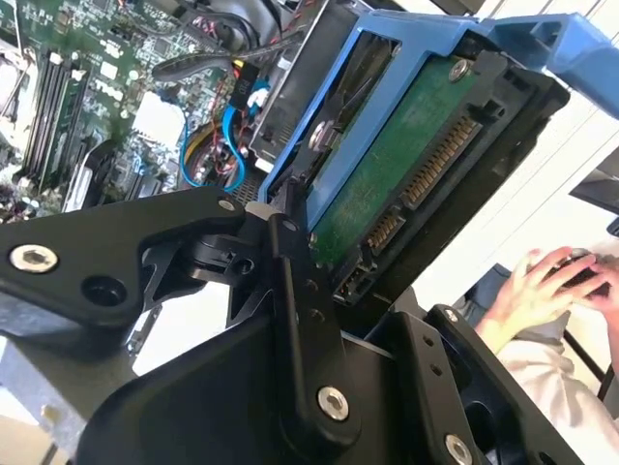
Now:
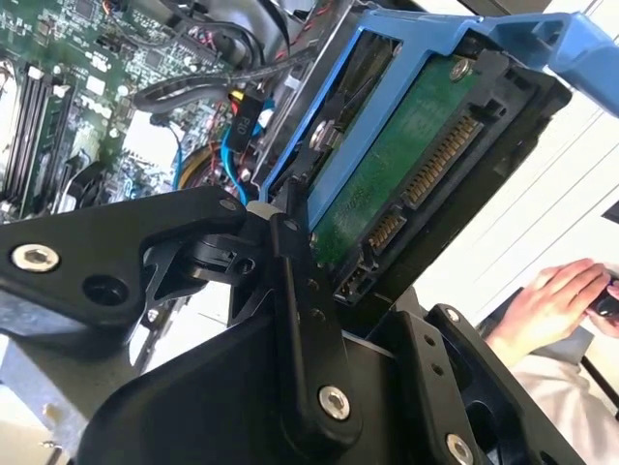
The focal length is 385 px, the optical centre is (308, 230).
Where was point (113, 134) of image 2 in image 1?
[124, 115]
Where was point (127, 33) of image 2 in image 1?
[138, 23]
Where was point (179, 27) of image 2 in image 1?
[184, 18]
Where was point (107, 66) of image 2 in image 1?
[120, 53]
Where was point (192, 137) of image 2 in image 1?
[196, 117]
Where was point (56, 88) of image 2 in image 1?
[74, 72]
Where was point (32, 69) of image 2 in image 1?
[53, 55]
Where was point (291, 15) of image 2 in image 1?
[283, 5]
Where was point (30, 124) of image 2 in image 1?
[49, 105]
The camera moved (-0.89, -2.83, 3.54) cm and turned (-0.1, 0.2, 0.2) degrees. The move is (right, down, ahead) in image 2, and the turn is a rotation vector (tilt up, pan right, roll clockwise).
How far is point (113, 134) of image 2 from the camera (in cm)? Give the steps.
Match in image 1: (124, 115)
Lens distortion: small
With the camera's turn undone = (124, 115) rotated by (0.1, -0.2, -0.2) degrees = (122, 115)
Parallax in y = 115 − 134 = -19 px
Pixels from centre = 115 − 230 = -115 px
Depth = (focal length × move down − pixels from centre × move ahead) / parallax = (385 × (-2.83) − (-115) × 3.54) / (-19) = (-1089.55 − (-407.1)) / (-19) = -682.45 / (-19) = 35.9 cm
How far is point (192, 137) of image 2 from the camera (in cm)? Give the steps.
Match in image 1: (196, 117)
Lens distortion: small
With the camera's turn undone = (196, 117) rotated by (0.1, -0.2, -0.2) degrees = (194, 117)
Parallax in y = 117 − 137 = -20 px
Pixels from centre = 117 − 230 = -113 px
Depth = (focal length × move down − pixels from centre × move ahead) / parallax = (385 × (-2.83) − (-113) × 3.54) / (-20) = (-1089.55 − (-400.02)) / (-20) = -689.53 / (-20) = 34.5 cm
